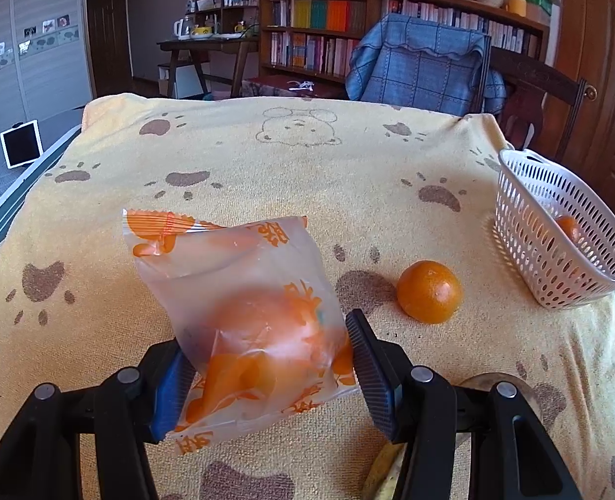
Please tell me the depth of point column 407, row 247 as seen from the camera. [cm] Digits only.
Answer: 22.8
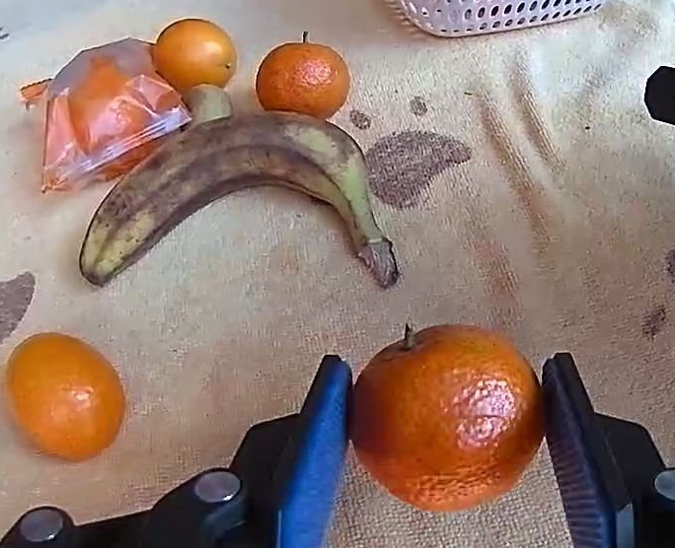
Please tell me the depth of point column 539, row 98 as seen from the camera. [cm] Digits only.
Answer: 25.6
